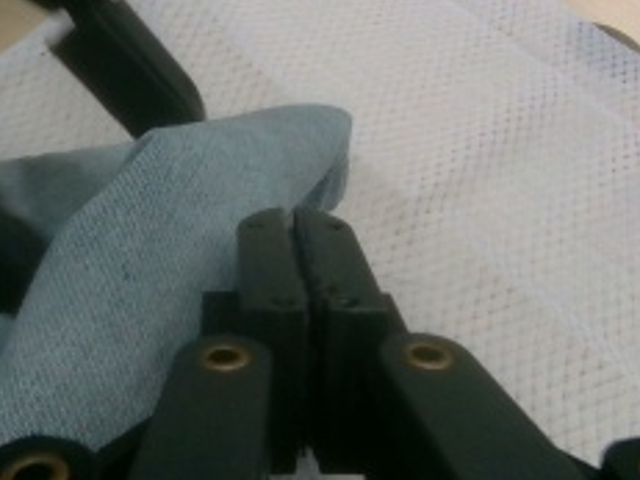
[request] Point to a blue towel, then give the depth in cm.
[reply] (103, 287), 9.2 cm
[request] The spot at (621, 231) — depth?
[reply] 30.9 cm
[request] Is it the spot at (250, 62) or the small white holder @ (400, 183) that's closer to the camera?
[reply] small white holder not found
